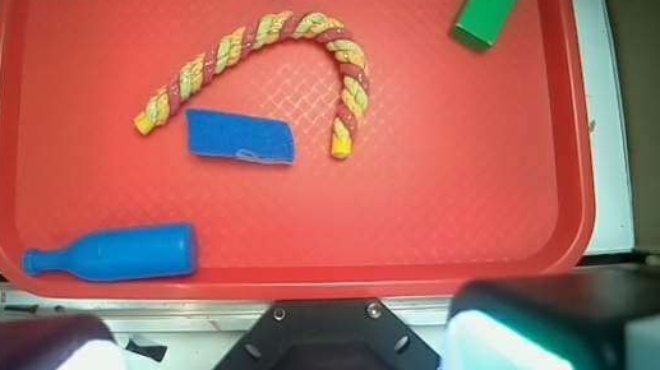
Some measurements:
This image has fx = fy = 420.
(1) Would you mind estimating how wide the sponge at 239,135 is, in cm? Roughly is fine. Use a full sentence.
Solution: Measured across, the sponge at 239,135 comes to 3 centimeters.
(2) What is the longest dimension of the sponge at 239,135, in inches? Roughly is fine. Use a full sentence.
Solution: The real-world length of the sponge at 239,135 comes to approximately 3 inches.
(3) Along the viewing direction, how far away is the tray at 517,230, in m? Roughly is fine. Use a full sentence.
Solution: The depth of the tray at 517,230 is 0.28 meters.
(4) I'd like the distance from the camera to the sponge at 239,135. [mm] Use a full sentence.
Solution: The sponge at 239,135 lies at roughly 265 millimeters from the camera.
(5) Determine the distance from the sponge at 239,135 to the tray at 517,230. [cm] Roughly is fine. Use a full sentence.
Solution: The 3D distance between the sponge at 239,135 and the tray at 517,230 comes to 20 centimeters.
